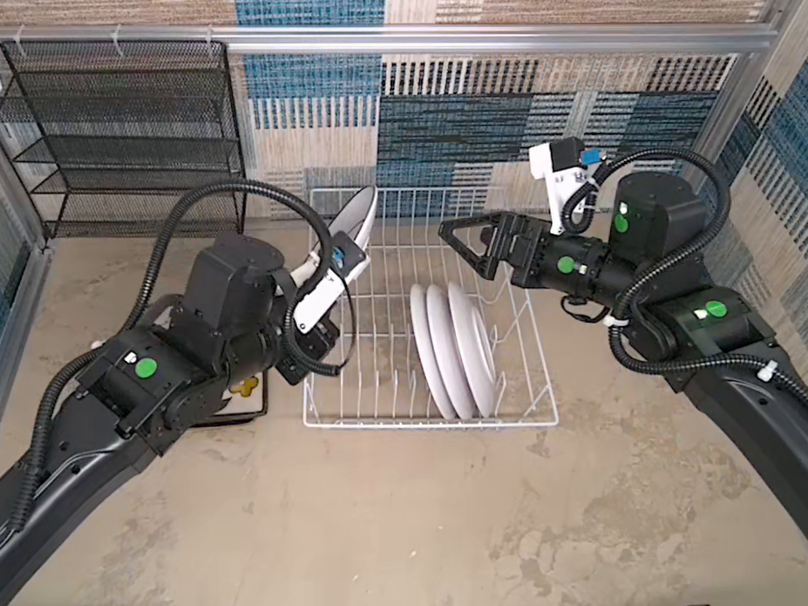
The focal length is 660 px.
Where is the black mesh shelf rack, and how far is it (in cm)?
(110, 138), 111.7 cm
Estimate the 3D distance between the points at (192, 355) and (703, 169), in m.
0.461
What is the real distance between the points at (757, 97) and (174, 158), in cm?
94.4
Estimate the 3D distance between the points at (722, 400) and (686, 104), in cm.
75.7
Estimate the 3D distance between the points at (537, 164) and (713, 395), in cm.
26.1
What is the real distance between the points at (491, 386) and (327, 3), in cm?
58.3
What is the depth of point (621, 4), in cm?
94.9
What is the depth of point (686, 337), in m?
0.510
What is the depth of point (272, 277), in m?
0.500
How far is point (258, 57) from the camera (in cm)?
101.2
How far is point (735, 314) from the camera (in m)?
0.520
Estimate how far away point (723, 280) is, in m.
1.123
